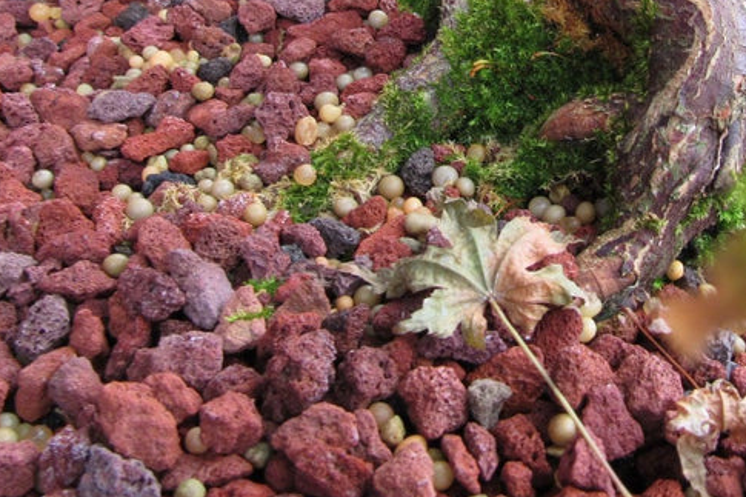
Q: Camera-to-dried maple leaf @ (483, 276) range?
A: Estimated at 8 inches.
Q: Ignore everything else; how wide is the dried maple leaf @ (483, 276)?
A: It's about 1 inch across.
